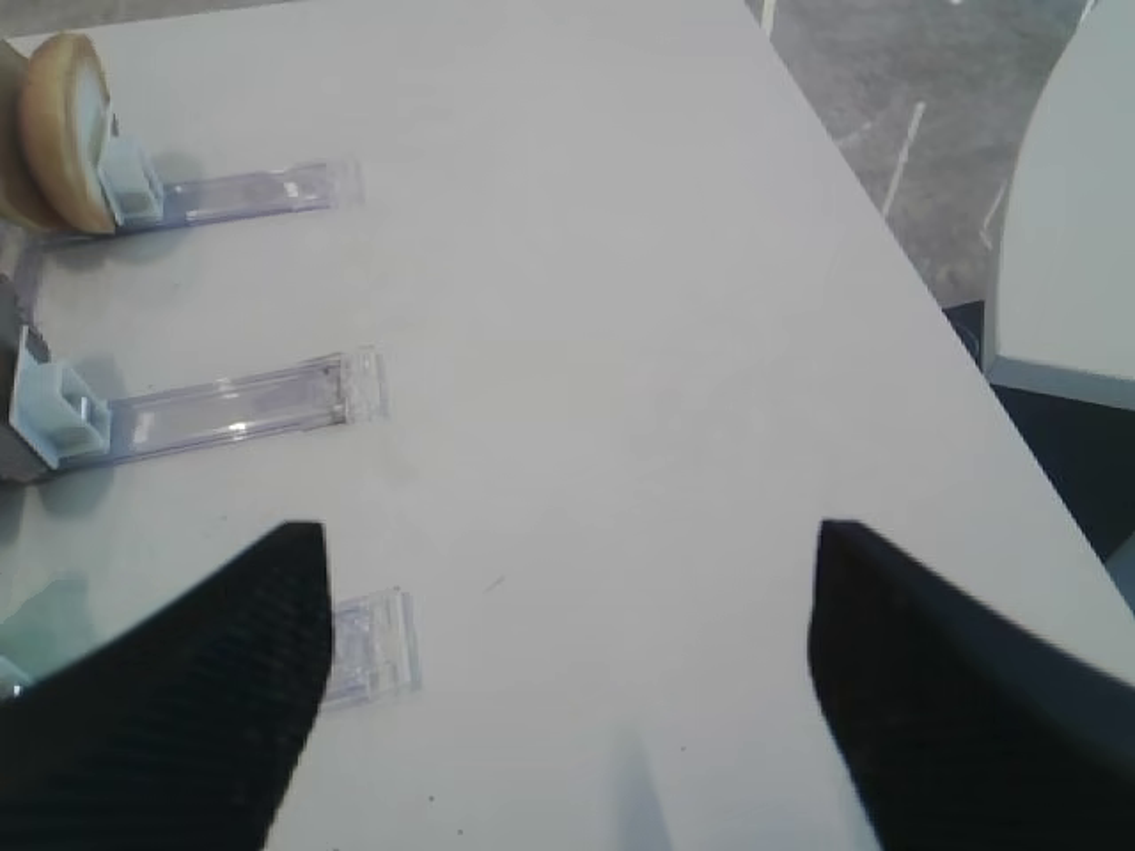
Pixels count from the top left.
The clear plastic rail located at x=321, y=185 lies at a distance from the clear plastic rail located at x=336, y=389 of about 149 mm.
